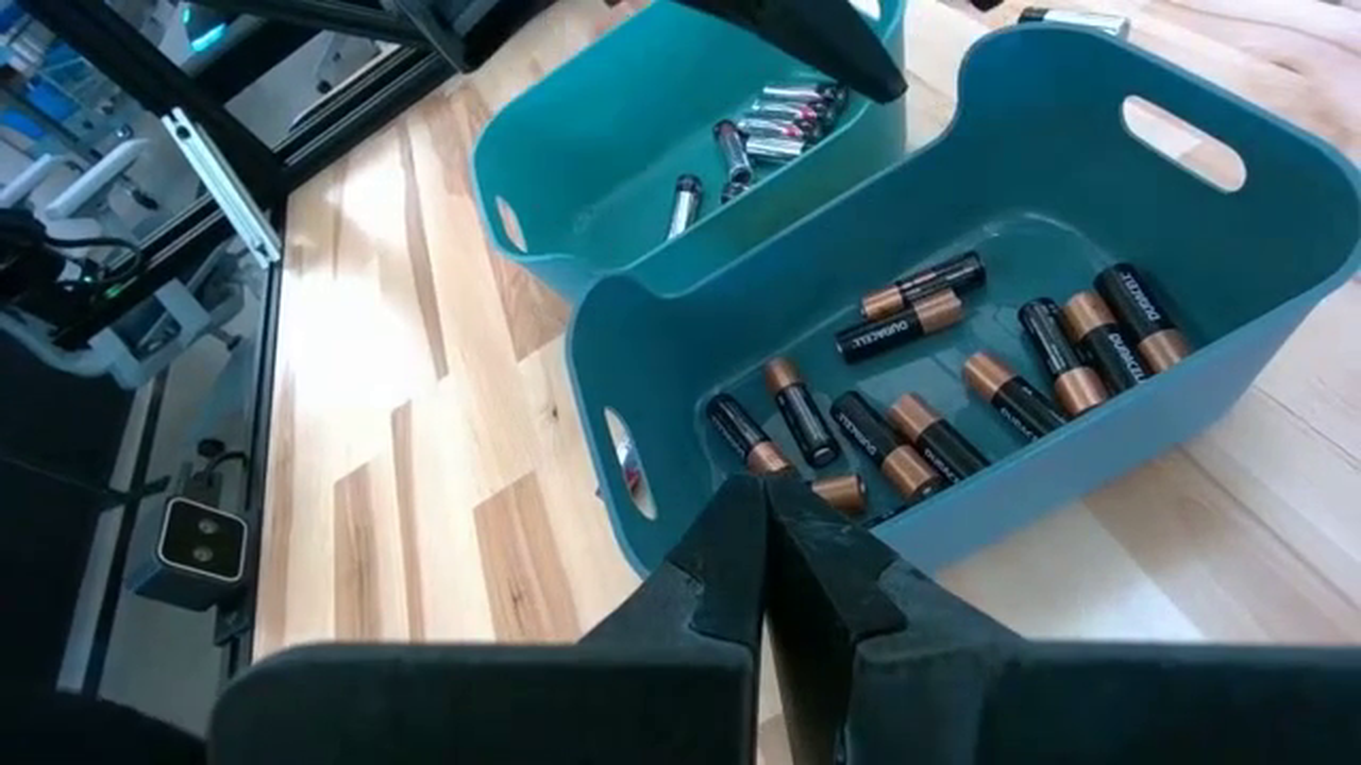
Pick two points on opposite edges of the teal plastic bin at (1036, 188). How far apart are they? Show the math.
True size ≈ 20.4 cm
Edges: (618, 536), (1275, 119)
Size in pixels = √((1275 - 618)² + (536 - 119)²) = 778 px
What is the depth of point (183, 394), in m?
2.538
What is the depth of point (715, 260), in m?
0.314
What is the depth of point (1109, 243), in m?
0.255
